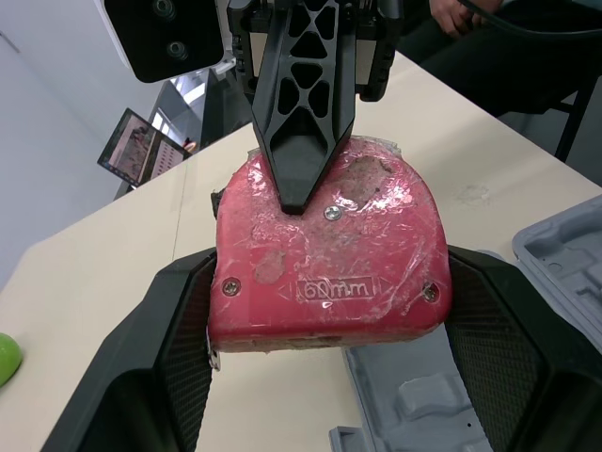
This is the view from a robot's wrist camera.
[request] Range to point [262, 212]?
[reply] 90 millimeters
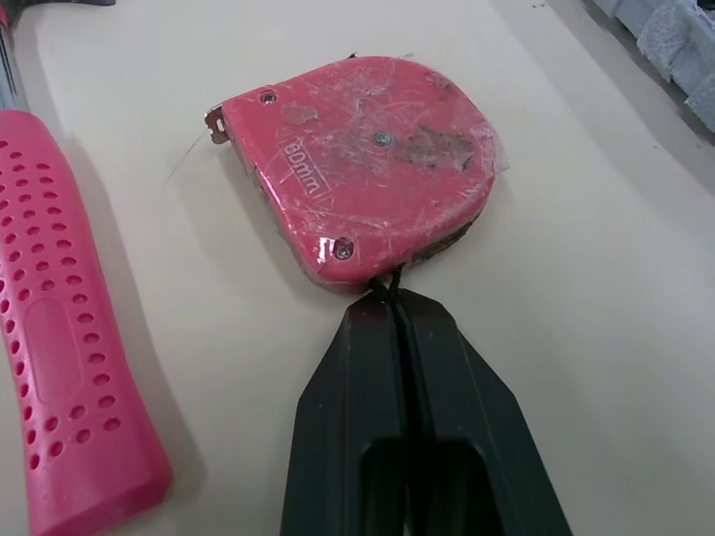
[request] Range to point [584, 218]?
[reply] 110 millimeters
